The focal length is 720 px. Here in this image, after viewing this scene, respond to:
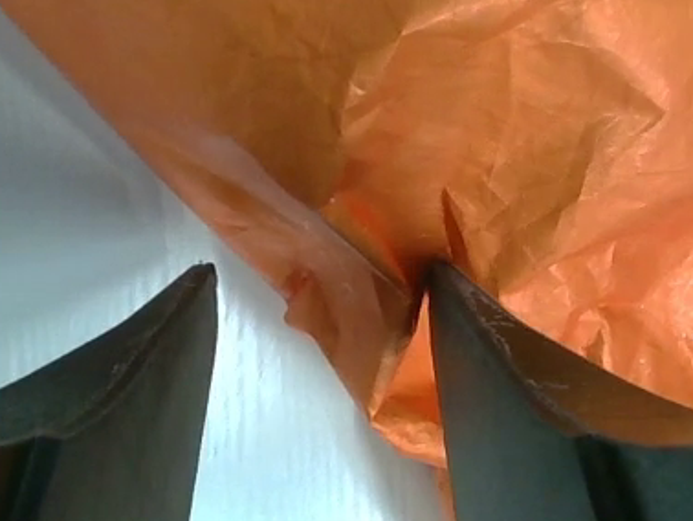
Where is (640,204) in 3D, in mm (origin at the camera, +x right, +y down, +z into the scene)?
(63, -12, 153)

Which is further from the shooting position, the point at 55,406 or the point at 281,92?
the point at 281,92

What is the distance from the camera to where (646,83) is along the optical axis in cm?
14.2

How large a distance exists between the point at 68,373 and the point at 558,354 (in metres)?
0.065

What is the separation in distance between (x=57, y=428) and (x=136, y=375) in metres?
0.020

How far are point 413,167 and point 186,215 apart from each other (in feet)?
0.166

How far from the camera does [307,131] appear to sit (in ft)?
0.427

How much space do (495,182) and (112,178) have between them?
0.253 feet

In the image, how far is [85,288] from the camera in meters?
0.145

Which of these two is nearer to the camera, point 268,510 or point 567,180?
point 567,180

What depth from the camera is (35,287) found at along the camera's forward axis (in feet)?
0.460

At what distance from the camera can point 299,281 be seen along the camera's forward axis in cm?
15.2

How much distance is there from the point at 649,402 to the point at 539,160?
2.86 inches

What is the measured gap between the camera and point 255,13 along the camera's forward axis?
4.95 inches

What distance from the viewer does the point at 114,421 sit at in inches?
3.23

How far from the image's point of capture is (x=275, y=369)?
174 mm

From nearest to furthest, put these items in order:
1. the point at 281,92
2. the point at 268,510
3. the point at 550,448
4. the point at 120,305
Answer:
the point at 550,448 < the point at 281,92 < the point at 120,305 < the point at 268,510

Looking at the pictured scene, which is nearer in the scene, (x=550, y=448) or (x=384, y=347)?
(x=550, y=448)

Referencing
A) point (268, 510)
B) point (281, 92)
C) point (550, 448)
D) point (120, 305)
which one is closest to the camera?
point (550, 448)

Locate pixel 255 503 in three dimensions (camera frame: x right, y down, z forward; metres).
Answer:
(-0.022, 0.059, 0.179)

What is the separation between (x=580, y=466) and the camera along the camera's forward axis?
0.208 feet

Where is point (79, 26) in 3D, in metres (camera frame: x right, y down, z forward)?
(-0.049, -0.043, 0.126)

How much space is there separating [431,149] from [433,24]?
0.024 metres
